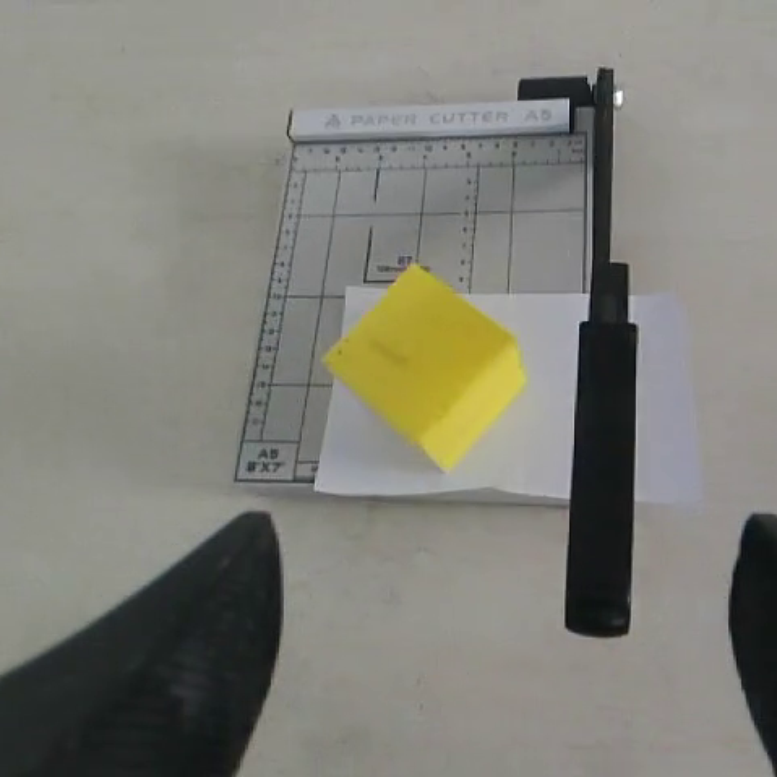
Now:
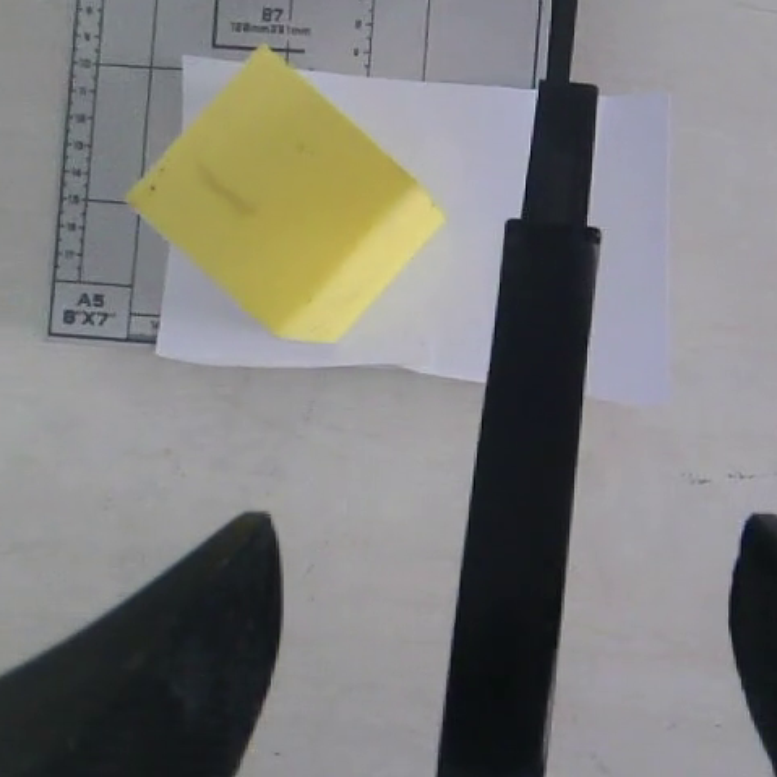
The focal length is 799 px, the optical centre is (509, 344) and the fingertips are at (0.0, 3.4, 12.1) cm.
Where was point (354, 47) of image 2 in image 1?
[460, 276]
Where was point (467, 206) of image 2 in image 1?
[542, 371]
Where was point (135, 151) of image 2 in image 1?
[307, 350]
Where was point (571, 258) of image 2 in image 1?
[623, 341]
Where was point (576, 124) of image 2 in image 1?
[617, 282]
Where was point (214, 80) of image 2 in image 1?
[365, 302]
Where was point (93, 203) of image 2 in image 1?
[275, 386]
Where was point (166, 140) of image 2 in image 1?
[331, 340]
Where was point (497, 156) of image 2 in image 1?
[562, 337]
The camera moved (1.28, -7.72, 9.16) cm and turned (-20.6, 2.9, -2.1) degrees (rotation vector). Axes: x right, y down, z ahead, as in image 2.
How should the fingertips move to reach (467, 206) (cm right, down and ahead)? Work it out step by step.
Match in image 1: (542, 371)
Lens distortion: small
With the camera's turn undone = (542, 371) rotated by (20.6, -2.9, 2.1) degrees = (506, 75)
Shift in y = 75 - 206 = -131 px
Pixels from centre = 75 - 344 = -269 px
Depth = (focal length * move down - pixels from centre * move ahead) / shift = (799 * (-7.72) - (-269) * 9.16) / (-131) = (-6168.28 - (-2464.04)) / (-131) = -3704.24 / (-131) = 28.3 cm
Right of the camera = (x - centre x) * depth / focal length = (467 - 509) * 28.3 / 799 = -1.5 cm
Down from the camera = (y - centre y) * depth / focal length = (206 - 344) * 28.3 / 799 = -4.9 cm
From the fingertips = (right, down, depth) - fingertips = (-1.5, -4.9, 28.3) - (0.0, 3.4, 12.1) = (-1.5, -8.3, 16.2) cm
Would closing now pinch that exact spot? no
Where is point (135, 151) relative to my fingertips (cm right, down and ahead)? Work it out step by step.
Match in image 1: (307, 350)
Lens distortion: small
With the camera's turn undone = (307, 350) rotated by (20.6, -2.9, 2.1) degrees = (253, 39)
Shift in x = 253 - 135 = 118 px
Pixels from centre = 253 - 509 = -256 px
Depth = (focal length * move right - pixels from centre * move ahead) / shift = (799 * 1.28 - (-256) * 9.16) / 118 = (1022.72 - (-2344.96)) / 118 = 3367.68 / 118 = 28.5 cm
Right of the camera ~ -13.2 cm
Down from the camera ~ -6.8 cm
From the fingertips = (right, down, depth) - fingertips = (-13.2, -6.8, 28.5) - (0.0, 3.4, 12.1) = (-13.2, -10.2, 16.4) cm
Would closing now pinch that exact spot? no
